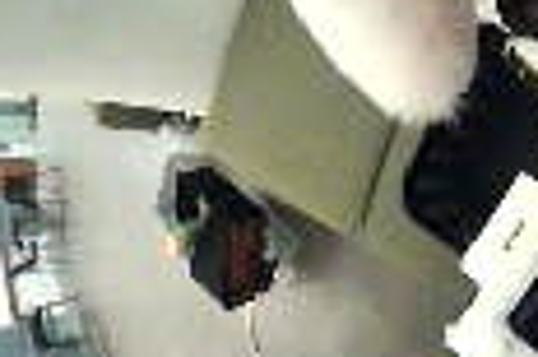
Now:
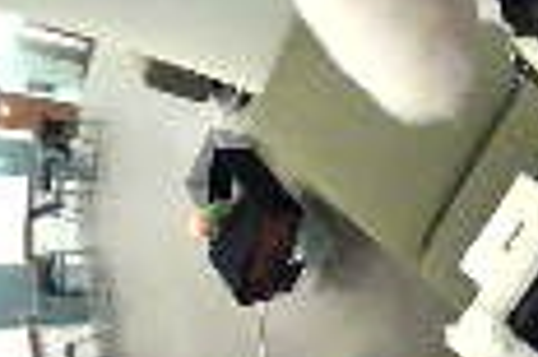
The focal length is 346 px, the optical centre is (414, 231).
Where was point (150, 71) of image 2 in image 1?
[102, 113]
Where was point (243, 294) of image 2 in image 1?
[227, 298]
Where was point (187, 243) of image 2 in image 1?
[166, 269]
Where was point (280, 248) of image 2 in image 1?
[252, 251]
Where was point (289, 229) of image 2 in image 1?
[256, 233]
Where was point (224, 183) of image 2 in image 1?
[191, 202]
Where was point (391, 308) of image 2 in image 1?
[363, 287]
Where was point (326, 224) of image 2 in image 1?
[293, 227]
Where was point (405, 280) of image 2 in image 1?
[370, 259]
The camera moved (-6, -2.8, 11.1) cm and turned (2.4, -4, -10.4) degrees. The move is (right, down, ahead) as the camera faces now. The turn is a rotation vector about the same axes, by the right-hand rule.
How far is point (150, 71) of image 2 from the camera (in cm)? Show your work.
Match in image 1: (102, 113)
Lens distortion: too large to triangulate
Estimated depth: about 136.4 cm
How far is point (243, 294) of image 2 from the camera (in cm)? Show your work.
Match in image 1: (227, 298)
Lens distortion: too large to triangulate
Estimated depth: about 102.3 cm
